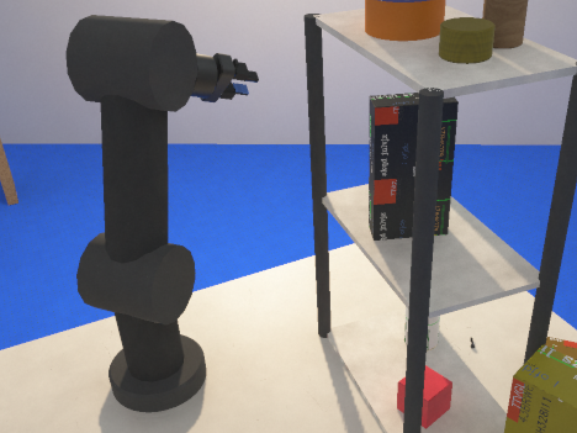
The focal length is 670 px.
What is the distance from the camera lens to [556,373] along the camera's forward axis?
74.4cm

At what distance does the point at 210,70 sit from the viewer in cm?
106.2

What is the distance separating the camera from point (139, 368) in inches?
37.62

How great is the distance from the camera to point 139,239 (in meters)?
0.867

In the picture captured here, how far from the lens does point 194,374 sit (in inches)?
38.33

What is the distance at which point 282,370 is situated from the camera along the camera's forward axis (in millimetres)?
1017

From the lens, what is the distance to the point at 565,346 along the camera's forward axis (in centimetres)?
96.7

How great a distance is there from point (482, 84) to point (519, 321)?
0.599 m

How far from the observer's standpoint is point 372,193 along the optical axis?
815 mm

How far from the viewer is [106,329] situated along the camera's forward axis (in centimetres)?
112.8

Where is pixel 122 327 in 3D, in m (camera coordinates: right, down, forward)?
(-0.227, 0.152, 0.927)

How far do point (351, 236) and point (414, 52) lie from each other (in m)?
0.266

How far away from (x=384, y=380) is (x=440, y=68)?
0.509 m

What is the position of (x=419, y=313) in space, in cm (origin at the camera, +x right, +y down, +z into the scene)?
(13.8, 10.2, 69.6)

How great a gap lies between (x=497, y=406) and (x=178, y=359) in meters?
0.459

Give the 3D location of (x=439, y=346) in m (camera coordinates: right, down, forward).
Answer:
(0.235, 0.201, 1.030)
